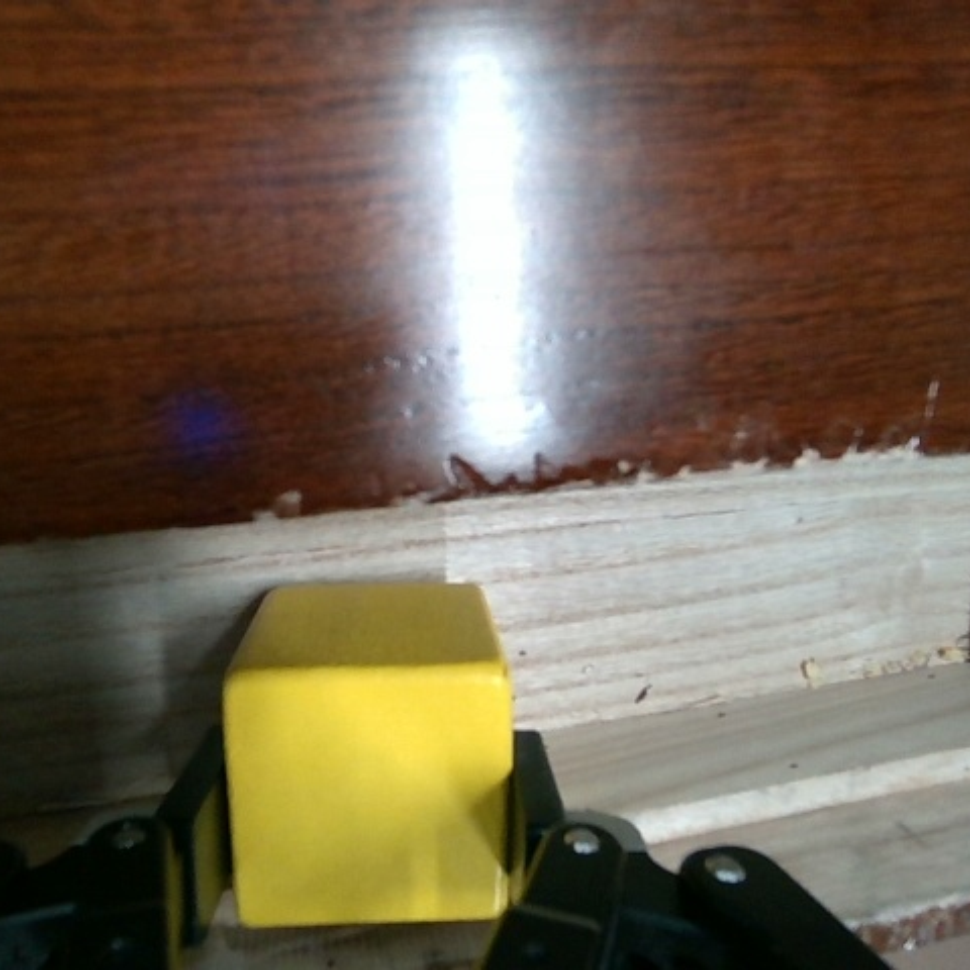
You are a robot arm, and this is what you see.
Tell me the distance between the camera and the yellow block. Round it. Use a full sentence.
The depth of the yellow block is 0.13 metres.
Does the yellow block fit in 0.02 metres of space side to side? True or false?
false
